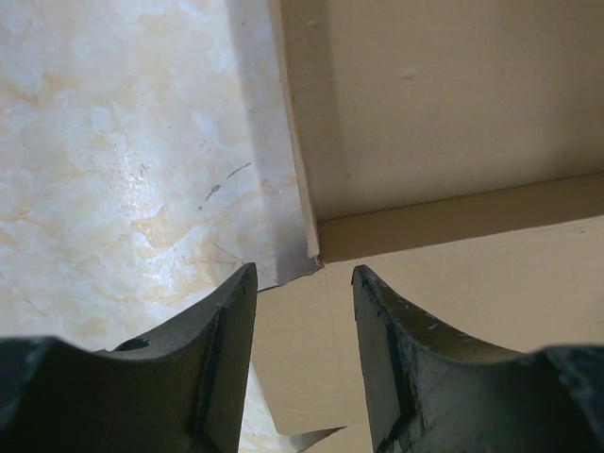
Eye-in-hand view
farther target (pixel column 260, row 429, pixel column 277, row 187) = Pixel column 260, row 429.
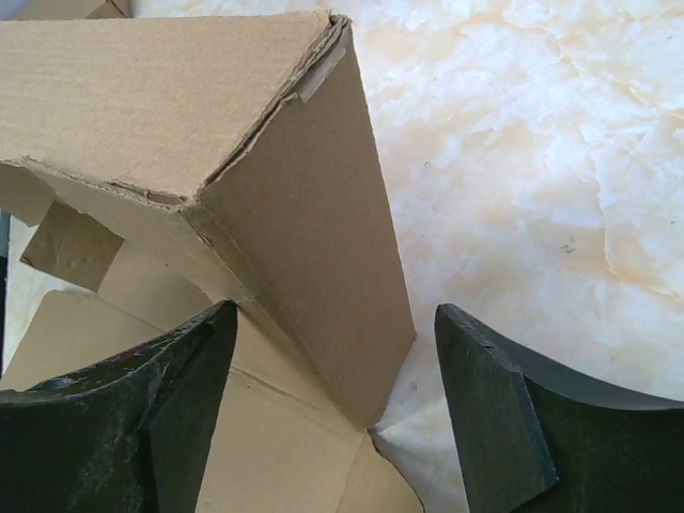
farther target (pixel column 286, row 141, pixel column 362, row 404) = Pixel column 362, row 404.
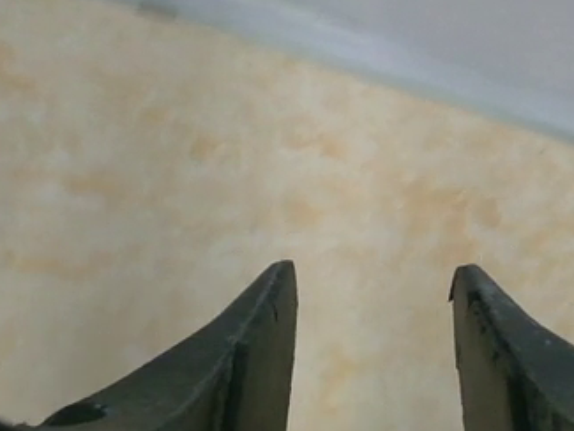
farther target (pixel column 334, row 408, pixel column 475, row 205) = Pixel column 475, row 205.
